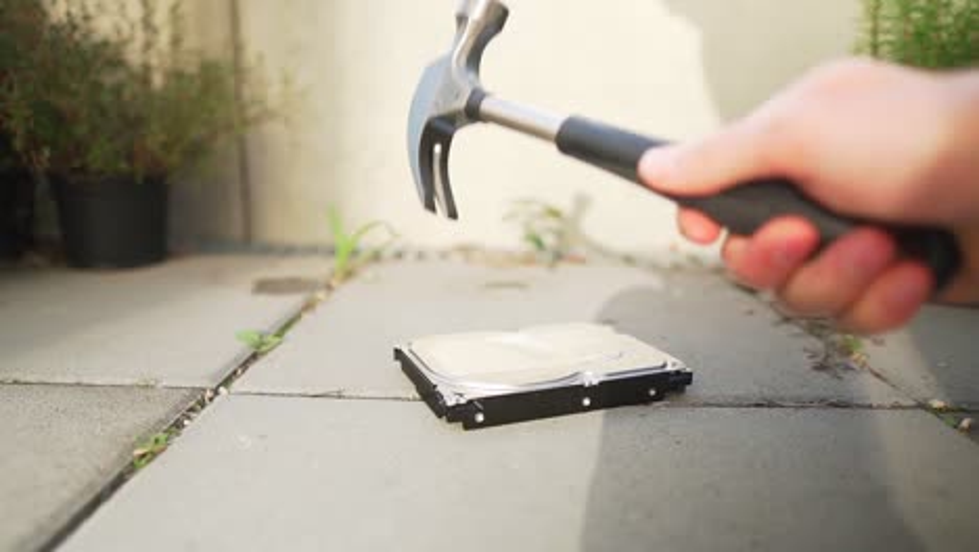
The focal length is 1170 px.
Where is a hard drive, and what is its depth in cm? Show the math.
Pixel: (536, 373)
Edge pixels: (406, 375), (689, 371)
Span in the image = sqrt((689 - 406)**2 + (375 - 371)**2) = 283 px
True span ~ 14.9 cm
Distance = focal length * true span / span in the image = 1170 * 14.9 / 283 = 61.6 cm
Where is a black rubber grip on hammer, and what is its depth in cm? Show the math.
Pixel: (749, 197)
Edge pixels: (557, 139), (959, 264)
Span in the image = sqrt((959 - 557)**2 + (264 - 139)**2) = 421 px
True span ~ 16.3 cm
Distance = focal length * true span / span in the image = 1170 * 16.3 / 421 = 45.3 cm
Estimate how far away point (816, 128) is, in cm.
43.1
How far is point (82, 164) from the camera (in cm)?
89.7
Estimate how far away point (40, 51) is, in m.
0.838
